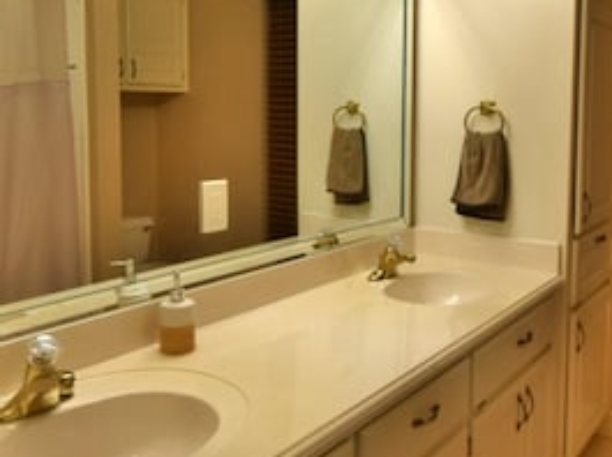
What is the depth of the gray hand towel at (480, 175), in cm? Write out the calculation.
Edges: (486, 131), (479, 219)
True size ≈ 29.1 cm
Size in pixels = √((486 - 479)² + (219 - 131)²) = 88 px
Focal length ≈ 650 px
Depth = focal length · true size / size in pixels = 650 · 29.1 / 88 = 214.9 cm
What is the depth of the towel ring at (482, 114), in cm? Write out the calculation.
Edges: (463, 120), (506, 120)
True size ≈ 14.2 cm
Size in pixels = 506 - 463 = 43 px
Depth = focal length · true size / size in pixels = 650 · 14.2 / 43 = 214.7 cm
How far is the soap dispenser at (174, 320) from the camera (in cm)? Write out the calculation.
Edges: (175, 273), (178, 356)
True size ≈ 17.4 cm
Size in pixels = √((178 - 175)² + (356 - 273)²) = 83 px
Depth = focal length · true size / size in pixels = 650 · 17.4 / 83 = 136.3 cm
